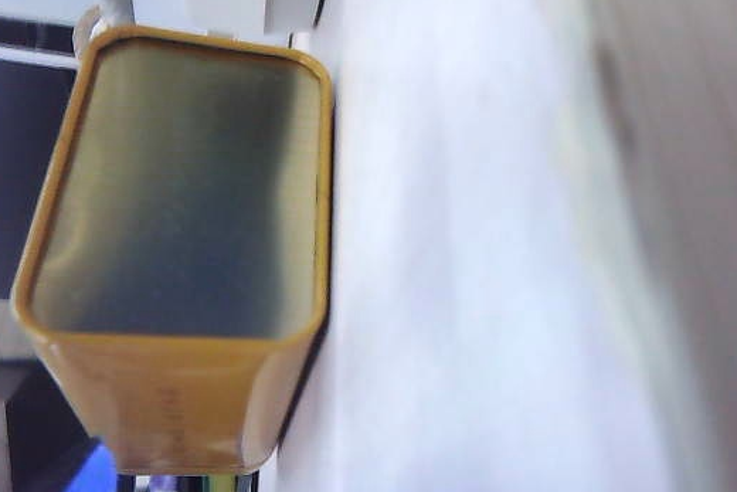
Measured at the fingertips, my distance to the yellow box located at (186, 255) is 60 millimeters.
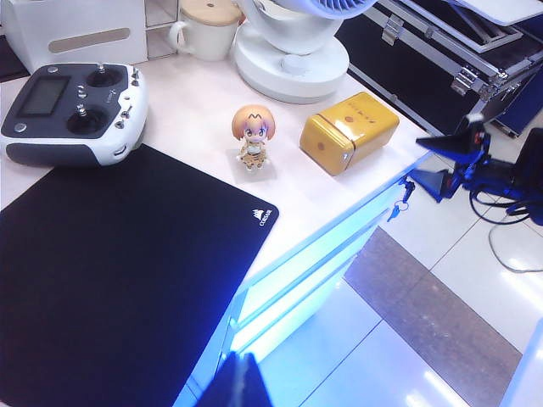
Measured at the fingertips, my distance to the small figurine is 412 millimeters.
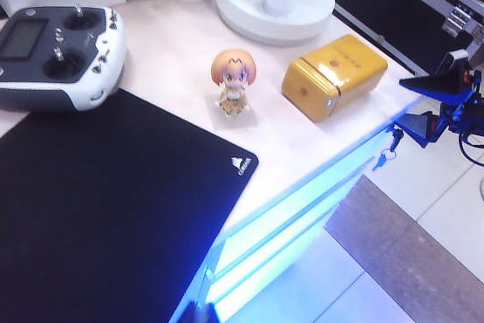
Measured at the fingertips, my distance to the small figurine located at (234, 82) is 406 millimeters.
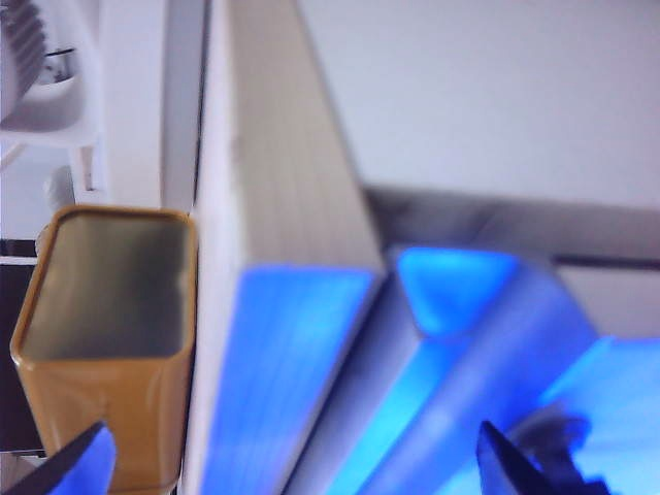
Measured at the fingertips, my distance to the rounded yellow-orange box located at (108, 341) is 106 millimeters.
